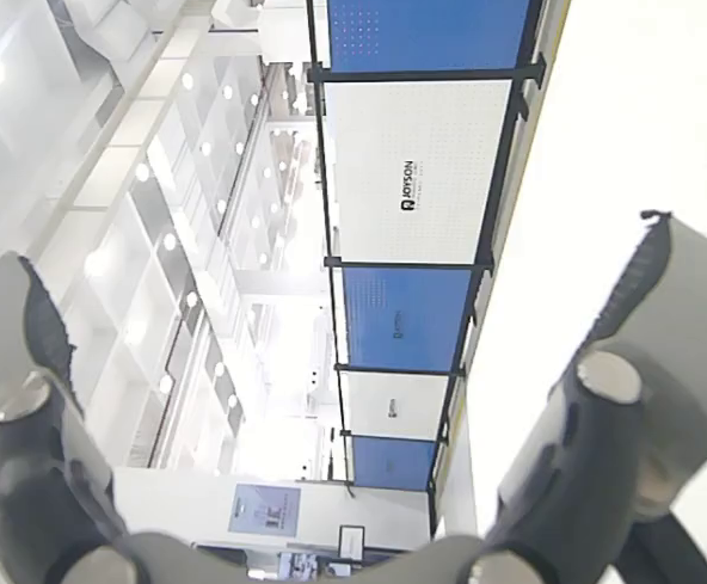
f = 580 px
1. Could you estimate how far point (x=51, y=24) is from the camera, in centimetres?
522.7 cm
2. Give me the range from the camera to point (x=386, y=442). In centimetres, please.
531.2 cm
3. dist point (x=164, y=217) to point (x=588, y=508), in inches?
293.0 in
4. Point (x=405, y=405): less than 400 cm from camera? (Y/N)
N
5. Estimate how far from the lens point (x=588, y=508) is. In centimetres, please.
7.2 cm
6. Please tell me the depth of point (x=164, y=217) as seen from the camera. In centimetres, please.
699.6 cm
